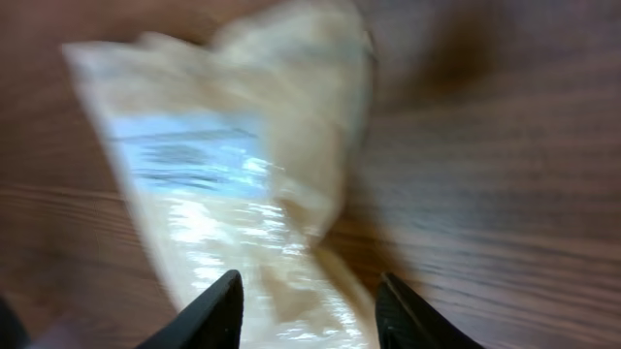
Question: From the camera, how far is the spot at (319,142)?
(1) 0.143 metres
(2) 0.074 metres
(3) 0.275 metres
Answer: (1) 0.143 metres

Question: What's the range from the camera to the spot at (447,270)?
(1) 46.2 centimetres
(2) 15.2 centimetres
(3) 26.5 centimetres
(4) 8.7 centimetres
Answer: (2) 15.2 centimetres

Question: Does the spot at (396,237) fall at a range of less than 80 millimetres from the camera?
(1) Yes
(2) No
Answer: (2) No

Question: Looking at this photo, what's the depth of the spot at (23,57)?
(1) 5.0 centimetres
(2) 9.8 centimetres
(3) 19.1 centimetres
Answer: (3) 19.1 centimetres

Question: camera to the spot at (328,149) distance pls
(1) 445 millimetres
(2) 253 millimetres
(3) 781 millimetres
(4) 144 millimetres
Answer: (4) 144 millimetres

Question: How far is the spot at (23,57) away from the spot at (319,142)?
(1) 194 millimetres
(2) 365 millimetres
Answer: (1) 194 millimetres

